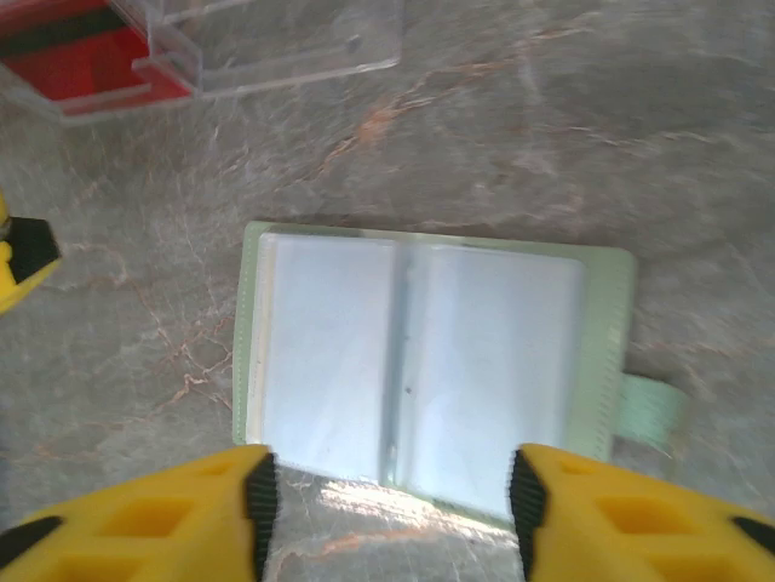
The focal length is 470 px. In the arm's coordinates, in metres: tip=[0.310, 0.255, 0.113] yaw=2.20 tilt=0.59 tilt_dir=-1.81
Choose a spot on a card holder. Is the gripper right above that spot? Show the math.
Card holder: pixel (424, 376)
Where the gripper would land: (487, 379)
Error right in the picture ~ -0.024 m
Error up in the picture ~ -0.001 m
Picture right, in the arm's axes = (cos(yaw), sin(yaw)) = (cos(2.20), sin(2.20)) = (-0.589, 0.808)
Picture up, in the arm's axes = (-sin(yaw), cos(yaw)) = (-0.808, -0.589)
Move = error right * picture right + error up * picture up = -0.024 * (-0.589, 0.808) + (-0.001) * (-0.808, -0.589) = (0.015, -0.019) m
New position = tip + move = (0.310, 0.255) + (0.015, -0.019) = (0.325, 0.236) m
Length of the move = sqrt(0.015**2 + (-0.019)**2) = 0.024 m
Lined up (within 0.02 m)? 0.024 >= 0.02, so no
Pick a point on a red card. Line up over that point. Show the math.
Red card: pixel (85, 61)
Where the gripper would land: (487, 379)
Error right in the picture ~ -0.174 m
Error up in the picture ~ 0.134 m
Picture right, in the arm's axes = (cos(yaw), sin(yaw)) = (cos(2.20), sin(2.20)) = (-0.589, 0.808)
Picture up, in the arm's axes = (-sin(yaw), cos(yaw)) = (-0.808, -0.589)
Move = error right * picture right + error up * picture up = -0.174 * (-0.589, 0.808) + 0.134 * (-0.808, -0.589) = (-0.006, -0.220) m
New position = tip + move = (0.310, 0.255) + (-0.006, -0.220) = (0.304, 0.035) m
Length of the move = sqrt((-0.006)**2 + (-0.220)**2) = 0.220 m
Lined up before moving (within 0.02 m)? 0.220 >= 0.02, so no
